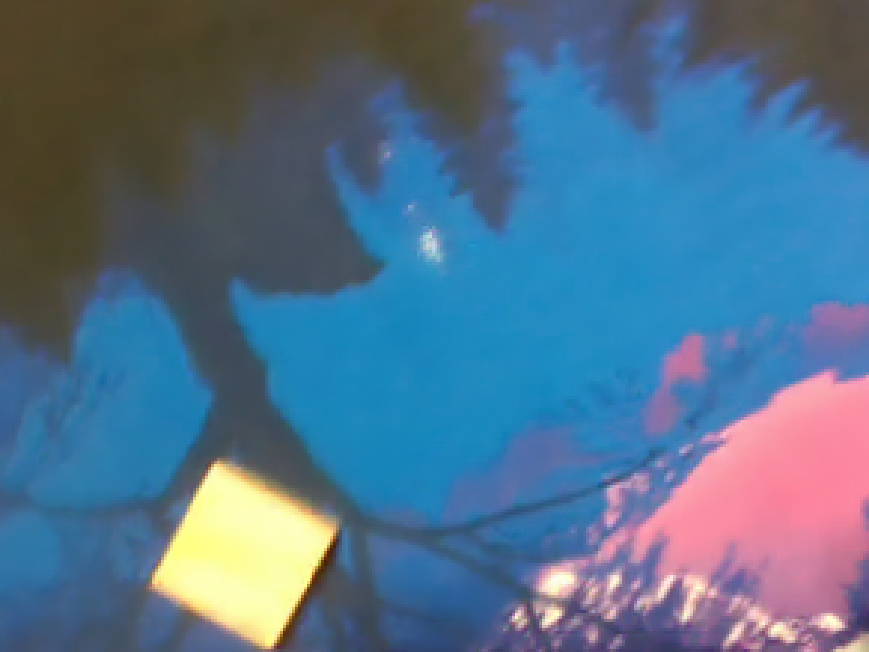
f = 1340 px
Grasp planning: width of the block @ (x=236, y=570), in centimetres?
=> Probably around 3.0 cm.
The block @ (x=236, y=570) — depth, in centimetres?
=> About 28.6 cm from the camera.
